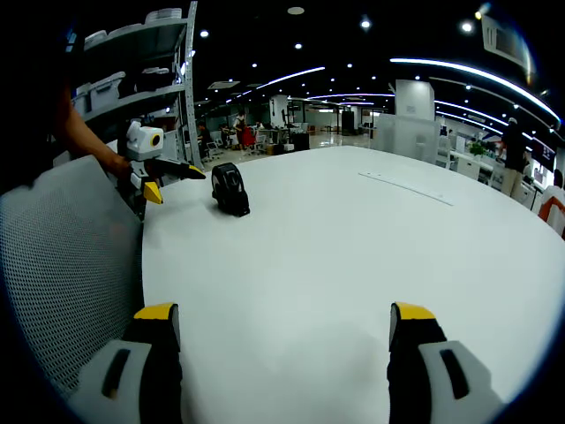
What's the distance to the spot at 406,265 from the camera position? About 193mm.
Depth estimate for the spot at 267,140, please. Looks like 4960mm.
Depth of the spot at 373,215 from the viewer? Around 305mm.
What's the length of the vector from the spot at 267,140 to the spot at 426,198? It comes to 5142mm.
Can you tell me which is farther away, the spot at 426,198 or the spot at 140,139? The spot at 426,198, I'd say.
